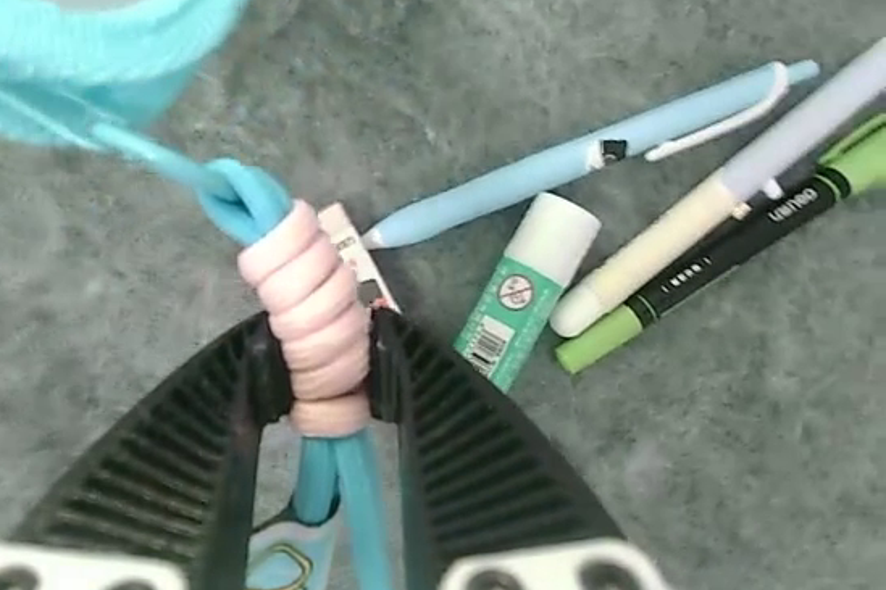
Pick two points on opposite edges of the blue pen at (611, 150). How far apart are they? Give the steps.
Real size: about 15.6 cm
Opposite edges: (365, 245), (818, 71)
Apparent size = sqrt((818 - 365)^2 + (245 - 71)^2) = 485 px
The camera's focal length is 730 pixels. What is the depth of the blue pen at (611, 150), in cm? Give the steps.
Distance from the camera = focal length * real size / apparent size = 730 * 15.6 / 485 = 23.5 cm
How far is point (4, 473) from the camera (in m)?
0.208
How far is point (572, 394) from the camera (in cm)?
22.6
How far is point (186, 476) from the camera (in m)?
0.091
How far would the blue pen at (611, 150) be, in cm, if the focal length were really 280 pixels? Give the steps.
Distance from the camera = focal length * real size / apparent size = 280 * 15.6 / 485 = 9.0 cm
